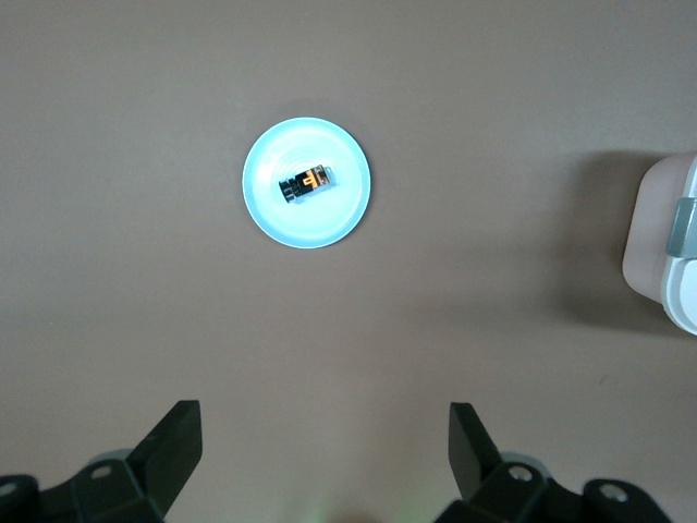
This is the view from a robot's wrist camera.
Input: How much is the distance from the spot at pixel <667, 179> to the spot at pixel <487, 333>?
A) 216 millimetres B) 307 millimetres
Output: B
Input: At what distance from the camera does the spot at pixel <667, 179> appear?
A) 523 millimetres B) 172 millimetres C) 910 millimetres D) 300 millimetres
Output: A
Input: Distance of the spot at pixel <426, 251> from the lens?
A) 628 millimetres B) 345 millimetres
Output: A
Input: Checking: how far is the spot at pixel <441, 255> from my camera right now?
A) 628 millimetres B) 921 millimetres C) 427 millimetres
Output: A
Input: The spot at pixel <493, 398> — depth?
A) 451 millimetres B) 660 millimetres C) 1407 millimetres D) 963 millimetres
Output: B
